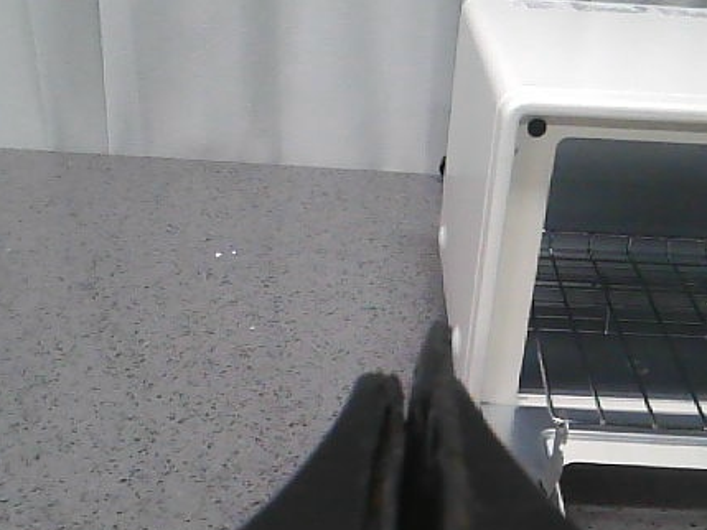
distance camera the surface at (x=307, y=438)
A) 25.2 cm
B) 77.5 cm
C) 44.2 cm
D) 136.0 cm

C) 44.2 cm

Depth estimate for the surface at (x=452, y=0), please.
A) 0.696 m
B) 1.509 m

A) 0.696 m

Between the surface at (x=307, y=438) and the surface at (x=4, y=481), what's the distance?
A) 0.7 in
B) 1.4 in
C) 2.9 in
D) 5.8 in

D) 5.8 in

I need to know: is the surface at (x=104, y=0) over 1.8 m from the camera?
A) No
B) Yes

A) No

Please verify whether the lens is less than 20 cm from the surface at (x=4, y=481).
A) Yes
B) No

B) No

